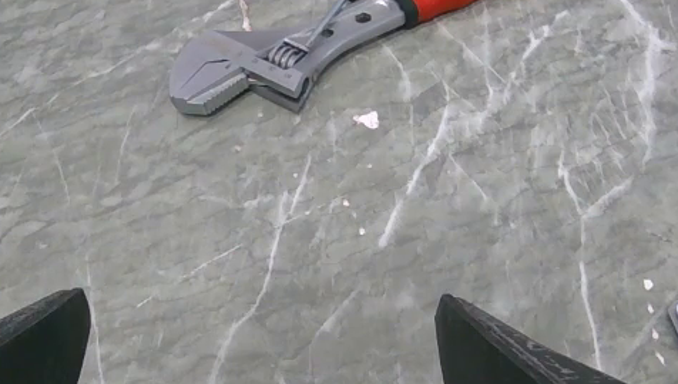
Compute the norm of the vector from pixel x=106, y=157 to the red-handled adjustable wrench at x=368, y=19. Answer in centimeters. 15.0 centimetres
Based on this photo, what's the distance between pixel x=346, y=337 and pixel x=588, y=114 in centimeters? 15.4 centimetres
Please identify which of the red-handled adjustable wrench at x=368, y=19 and pixel x=346, y=337 is nearest the camera. Pixel x=346, y=337
What depth does the camera see pixel x=466, y=117 at in centimeters? 29.6 centimetres
So how far away from us is pixel x=259, y=130 in this picture in centimeters? 29.7 centimetres
What is the distance between the camera and pixel x=500, y=78 in centimeters? 30.9 centimetres
